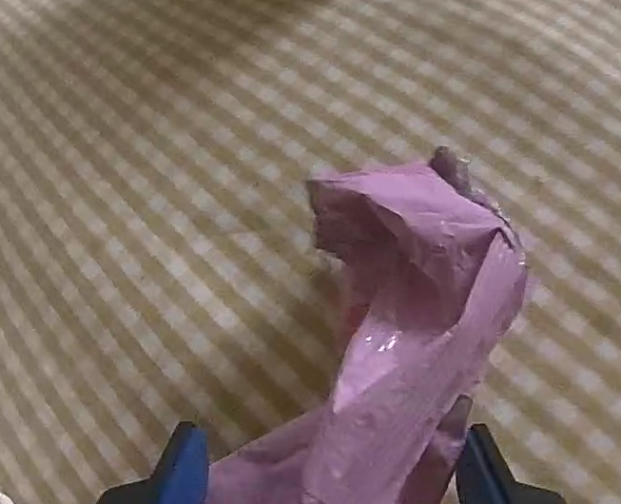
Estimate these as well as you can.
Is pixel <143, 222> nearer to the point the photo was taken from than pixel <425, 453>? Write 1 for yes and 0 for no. 0
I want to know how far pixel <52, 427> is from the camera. 16 centimeters.
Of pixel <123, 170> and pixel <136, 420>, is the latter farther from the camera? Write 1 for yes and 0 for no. 0
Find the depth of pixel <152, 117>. 20 centimeters.
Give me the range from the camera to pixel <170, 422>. 15 centimeters.
